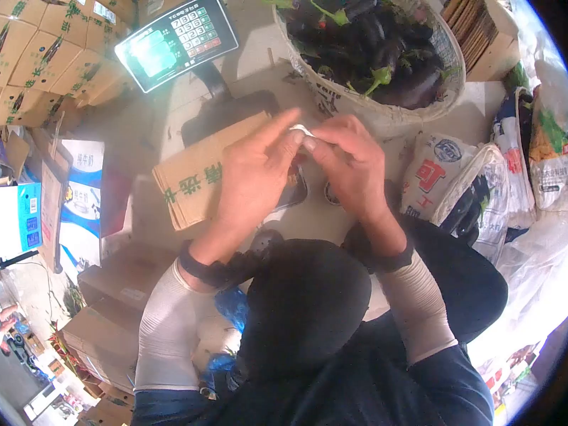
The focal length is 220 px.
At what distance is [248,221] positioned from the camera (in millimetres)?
226

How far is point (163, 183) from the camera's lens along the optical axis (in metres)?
0.40

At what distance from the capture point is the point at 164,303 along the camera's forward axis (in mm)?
239

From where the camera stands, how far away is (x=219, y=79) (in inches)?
21.15

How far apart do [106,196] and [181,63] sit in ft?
2.23

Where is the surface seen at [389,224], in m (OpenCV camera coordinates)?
(0.131, 0.015, 0.249)

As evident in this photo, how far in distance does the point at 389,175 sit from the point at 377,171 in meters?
0.56

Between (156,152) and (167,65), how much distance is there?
414 mm

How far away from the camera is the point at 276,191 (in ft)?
0.74

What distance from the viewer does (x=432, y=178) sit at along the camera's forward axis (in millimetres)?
515

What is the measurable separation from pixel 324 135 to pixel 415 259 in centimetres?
22.1

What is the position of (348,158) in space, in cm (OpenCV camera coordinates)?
(7.1, -5.8, 22.6)

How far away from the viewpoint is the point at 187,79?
2.012 feet

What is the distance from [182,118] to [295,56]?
455mm

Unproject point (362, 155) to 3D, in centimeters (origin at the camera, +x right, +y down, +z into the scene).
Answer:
(8.5, -6.0, 21.8)

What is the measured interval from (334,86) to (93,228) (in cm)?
72.9

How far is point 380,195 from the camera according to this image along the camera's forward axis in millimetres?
232

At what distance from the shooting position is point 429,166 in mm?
527
